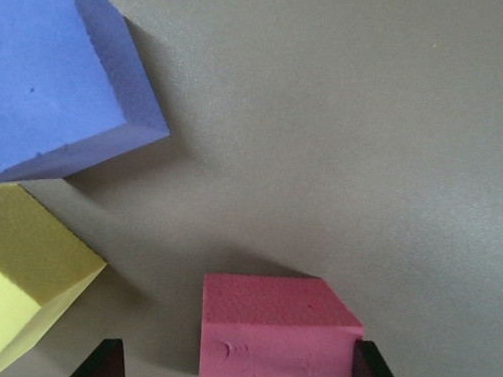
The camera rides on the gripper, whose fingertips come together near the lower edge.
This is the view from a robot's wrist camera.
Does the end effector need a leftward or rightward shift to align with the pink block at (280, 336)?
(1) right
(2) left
(1) right
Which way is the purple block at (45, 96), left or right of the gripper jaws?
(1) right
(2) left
(2) left
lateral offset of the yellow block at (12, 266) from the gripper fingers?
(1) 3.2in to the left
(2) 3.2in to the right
(1) 3.2in to the left
